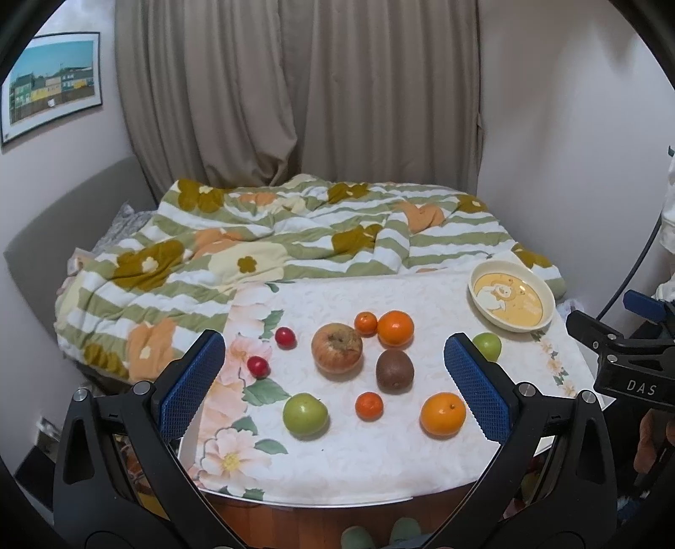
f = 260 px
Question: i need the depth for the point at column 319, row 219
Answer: 42.4 inches

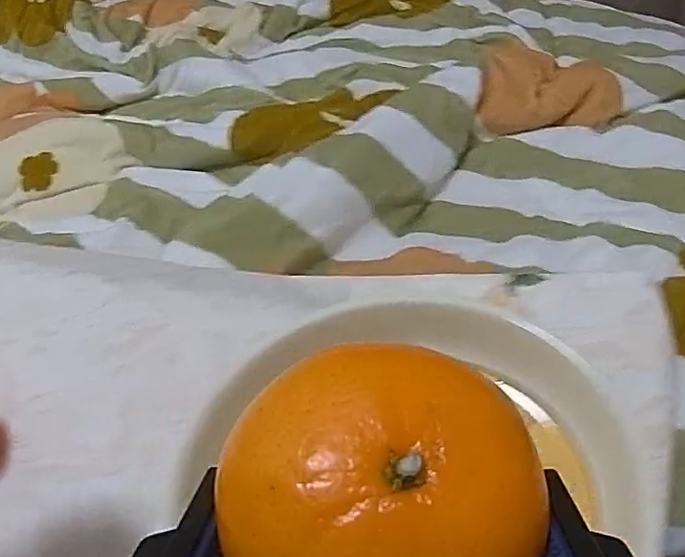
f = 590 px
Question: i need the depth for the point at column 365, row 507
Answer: 3.1 inches

